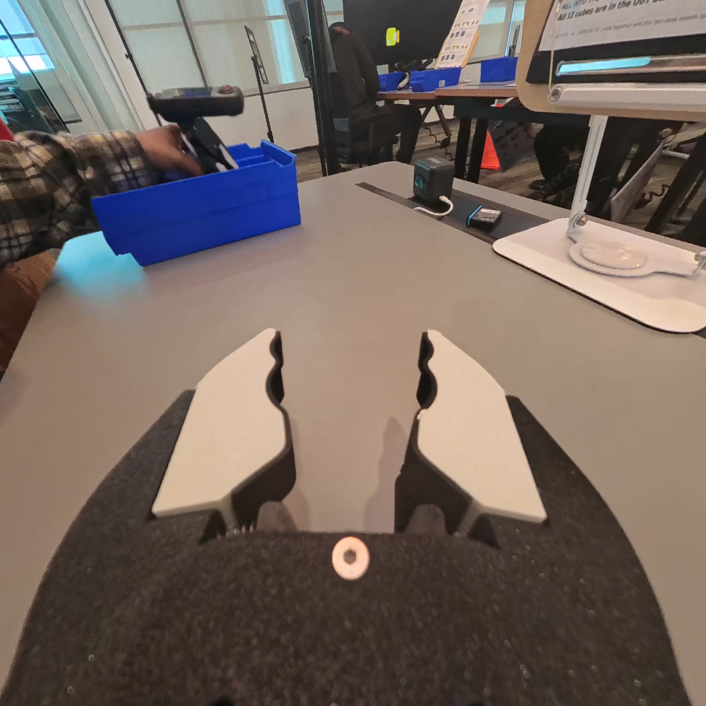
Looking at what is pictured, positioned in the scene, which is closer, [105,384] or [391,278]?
[105,384]

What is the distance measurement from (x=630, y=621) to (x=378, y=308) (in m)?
0.30

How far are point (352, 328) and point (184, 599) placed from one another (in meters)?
0.27

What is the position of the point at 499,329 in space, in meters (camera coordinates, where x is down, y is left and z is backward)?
(-0.023, -0.141, -0.286)

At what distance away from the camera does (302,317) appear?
0.33 meters

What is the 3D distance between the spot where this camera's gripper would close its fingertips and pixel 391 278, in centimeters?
24.7

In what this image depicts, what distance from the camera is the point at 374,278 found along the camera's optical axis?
0.37 metres

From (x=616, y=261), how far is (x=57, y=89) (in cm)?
520.8

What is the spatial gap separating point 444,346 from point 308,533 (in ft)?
0.27

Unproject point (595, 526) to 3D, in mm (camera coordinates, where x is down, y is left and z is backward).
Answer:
(34, -48, -58)

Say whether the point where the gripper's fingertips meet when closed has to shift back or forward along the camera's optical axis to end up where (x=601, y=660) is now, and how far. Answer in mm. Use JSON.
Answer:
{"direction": "back", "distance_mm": 104}

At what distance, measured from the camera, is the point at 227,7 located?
3566 millimetres

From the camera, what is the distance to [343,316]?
0.32 m

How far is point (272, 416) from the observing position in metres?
0.08

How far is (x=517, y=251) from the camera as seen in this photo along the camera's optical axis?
1.251 ft

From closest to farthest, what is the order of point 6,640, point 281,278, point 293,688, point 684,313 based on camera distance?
point 293,688 < point 6,640 < point 684,313 < point 281,278

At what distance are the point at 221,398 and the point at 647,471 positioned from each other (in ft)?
0.81

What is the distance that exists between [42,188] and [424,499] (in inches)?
22.10

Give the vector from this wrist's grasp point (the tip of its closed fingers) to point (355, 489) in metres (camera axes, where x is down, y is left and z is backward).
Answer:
(0.097, -0.002, -0.047)

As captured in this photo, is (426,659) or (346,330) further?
(346,330)

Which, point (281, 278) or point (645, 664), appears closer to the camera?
point (645, 664)

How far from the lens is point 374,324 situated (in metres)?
0.31

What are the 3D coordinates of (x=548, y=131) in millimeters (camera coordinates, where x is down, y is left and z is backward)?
(-1439, -1267, -1921)

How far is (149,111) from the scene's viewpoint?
3.62 m

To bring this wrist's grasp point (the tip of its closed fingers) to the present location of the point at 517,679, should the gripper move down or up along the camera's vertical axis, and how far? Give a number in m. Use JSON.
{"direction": "down", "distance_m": 0.051}

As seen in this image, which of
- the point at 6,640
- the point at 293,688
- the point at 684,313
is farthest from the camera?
the point at 684,313

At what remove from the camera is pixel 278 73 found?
13.503 ft
